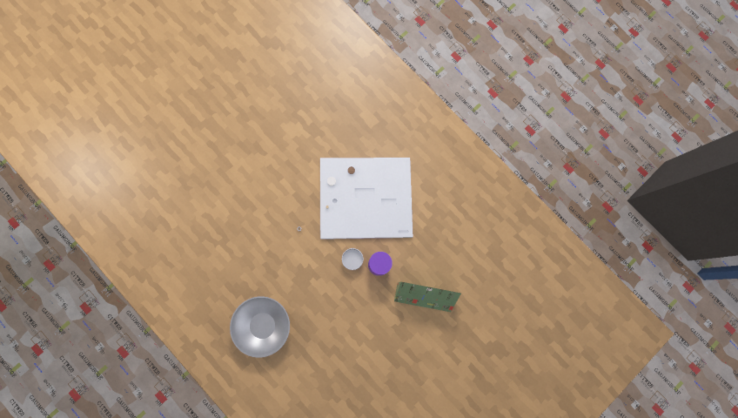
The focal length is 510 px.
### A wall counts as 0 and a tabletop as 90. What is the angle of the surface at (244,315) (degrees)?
~54 deg

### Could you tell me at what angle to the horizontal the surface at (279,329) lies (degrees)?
~34 deg

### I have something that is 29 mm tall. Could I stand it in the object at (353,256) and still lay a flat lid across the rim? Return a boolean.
False

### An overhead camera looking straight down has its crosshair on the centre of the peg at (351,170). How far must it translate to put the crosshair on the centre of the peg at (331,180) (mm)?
~55 mm

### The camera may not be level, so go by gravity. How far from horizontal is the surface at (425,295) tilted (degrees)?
~63 deg

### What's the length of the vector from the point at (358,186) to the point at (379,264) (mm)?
~203 mm

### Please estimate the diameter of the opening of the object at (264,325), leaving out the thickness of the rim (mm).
~128 mm

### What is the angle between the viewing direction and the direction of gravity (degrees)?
~10 deg

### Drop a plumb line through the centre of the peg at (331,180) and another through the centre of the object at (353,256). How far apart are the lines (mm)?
~194 mm

